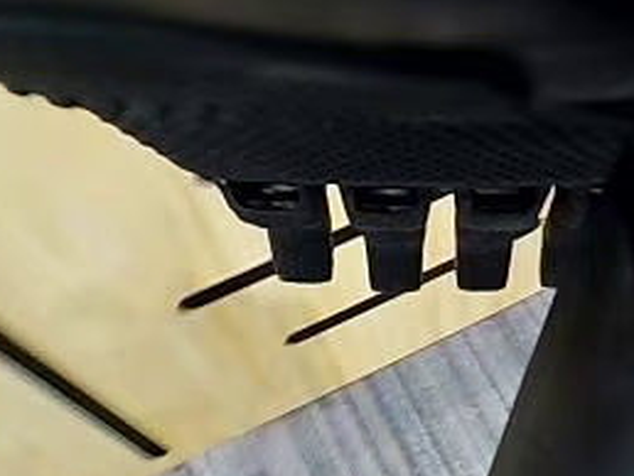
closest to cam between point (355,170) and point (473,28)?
point (473,28)
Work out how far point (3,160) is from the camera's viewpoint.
29.9 centimetres
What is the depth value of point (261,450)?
69.3 centimetres
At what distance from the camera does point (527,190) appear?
11.9 centimetres
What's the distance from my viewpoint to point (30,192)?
31.6 centimetres
